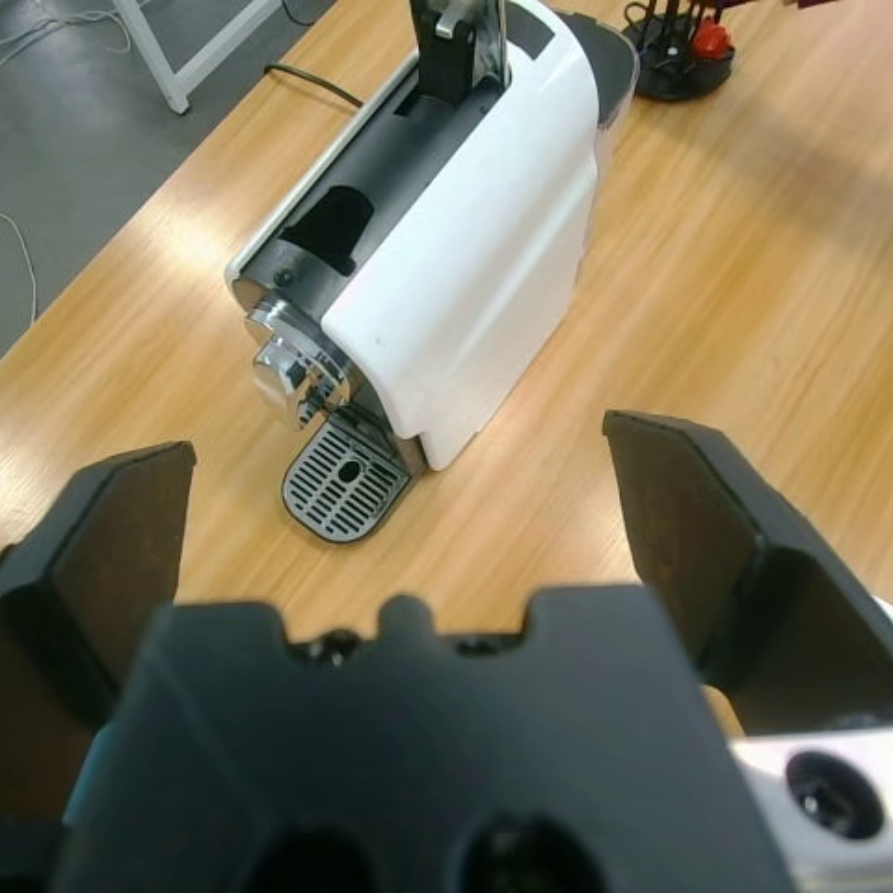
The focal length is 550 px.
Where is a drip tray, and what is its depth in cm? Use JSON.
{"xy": [341, 488], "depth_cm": 41.4}
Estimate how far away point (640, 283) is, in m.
0.45
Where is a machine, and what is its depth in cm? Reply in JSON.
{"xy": [402, 287], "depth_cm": 24.0}
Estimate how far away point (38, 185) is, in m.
1.67
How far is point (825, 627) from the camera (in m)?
0.07
